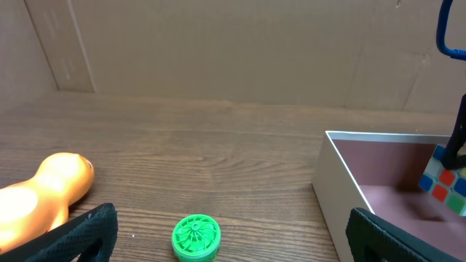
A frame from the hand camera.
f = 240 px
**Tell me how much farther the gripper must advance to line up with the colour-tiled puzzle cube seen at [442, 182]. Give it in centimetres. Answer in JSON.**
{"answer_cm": 14.9}

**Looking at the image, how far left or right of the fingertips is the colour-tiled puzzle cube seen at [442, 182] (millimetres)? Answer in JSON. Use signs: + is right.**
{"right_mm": 242}

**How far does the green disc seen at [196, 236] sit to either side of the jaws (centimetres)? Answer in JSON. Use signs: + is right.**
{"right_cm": -3.8}

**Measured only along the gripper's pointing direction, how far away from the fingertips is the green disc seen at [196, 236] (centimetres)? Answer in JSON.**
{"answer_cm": 10.0}

